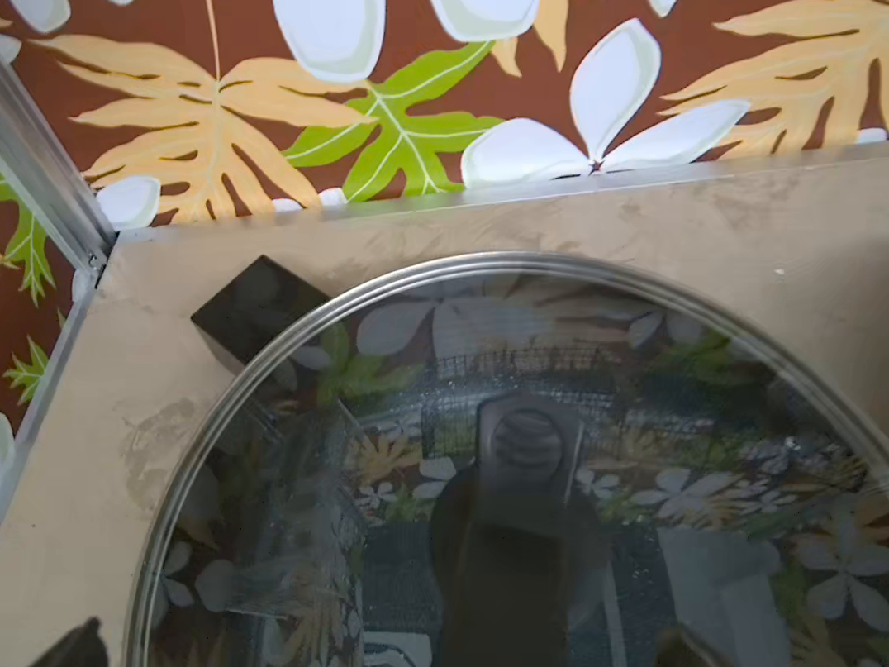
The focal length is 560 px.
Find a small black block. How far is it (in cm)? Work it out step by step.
Location: (256, 308)
Edge pixels: (209, 344), (296, 276)
Apparent size = sqrt((296 - 209)^2 + (344 - 276)^2) = 110 px
True size ≈ 7.2 cm
Depth = focal length * true size / apparent size = 560 * 7.2 / 110 = 36.7 cm
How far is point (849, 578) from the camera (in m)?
0.22
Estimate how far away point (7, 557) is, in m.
0.35
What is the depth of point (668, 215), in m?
0.42
